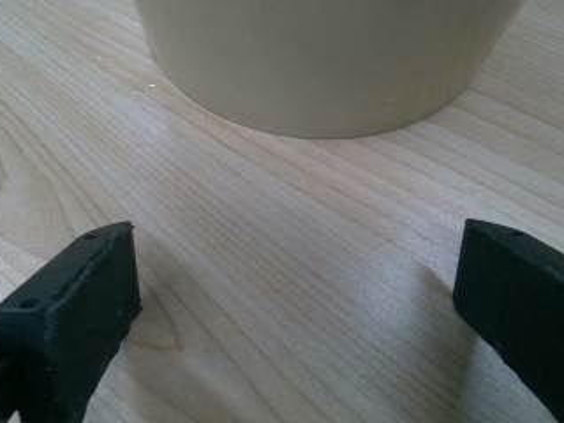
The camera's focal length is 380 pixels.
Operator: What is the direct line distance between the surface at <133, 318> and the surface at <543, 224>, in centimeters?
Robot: It comes to 11.8 centimeters.
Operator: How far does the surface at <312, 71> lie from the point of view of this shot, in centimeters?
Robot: Approximately 10.2 centimeters.
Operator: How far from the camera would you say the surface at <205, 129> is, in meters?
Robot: 0.126 meters or so.
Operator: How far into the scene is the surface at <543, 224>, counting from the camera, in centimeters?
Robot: Depth: 11.5 centimeters.
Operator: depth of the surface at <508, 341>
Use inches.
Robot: Maybe 3.0 inches.
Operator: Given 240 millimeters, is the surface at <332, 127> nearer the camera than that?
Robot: Yes
